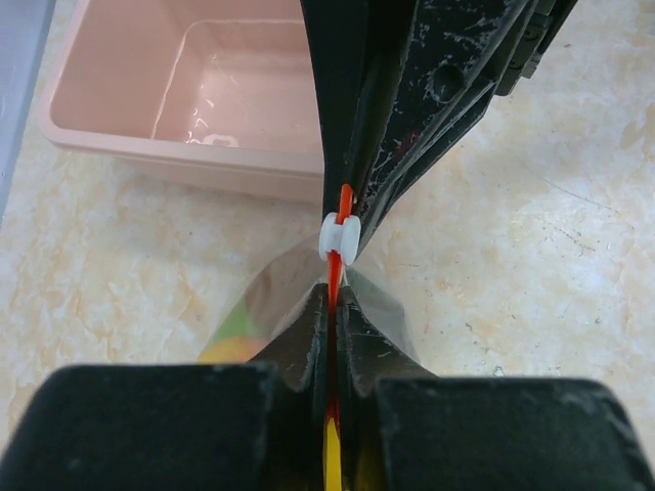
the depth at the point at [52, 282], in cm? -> ~42.6 centimeters
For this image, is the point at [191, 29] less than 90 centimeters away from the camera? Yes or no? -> yes
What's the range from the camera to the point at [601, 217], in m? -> ~0.339 meters
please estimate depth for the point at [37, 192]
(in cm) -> ~45.9 centimeters
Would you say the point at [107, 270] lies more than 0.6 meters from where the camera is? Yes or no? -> no
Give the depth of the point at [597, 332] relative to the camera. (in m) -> ~0.319 meters
